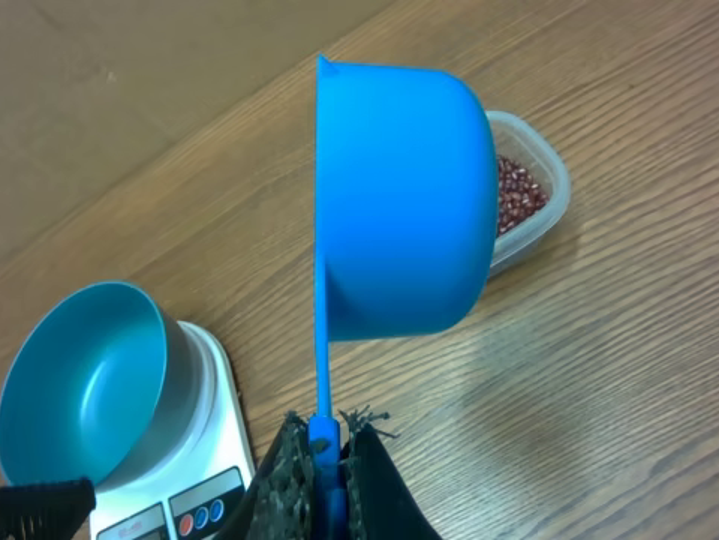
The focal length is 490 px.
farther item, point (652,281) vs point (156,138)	point (156,138)
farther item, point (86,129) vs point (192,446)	point (86,129)
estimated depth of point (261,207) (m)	0.517
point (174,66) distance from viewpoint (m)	0.549
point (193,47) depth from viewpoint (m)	0.540
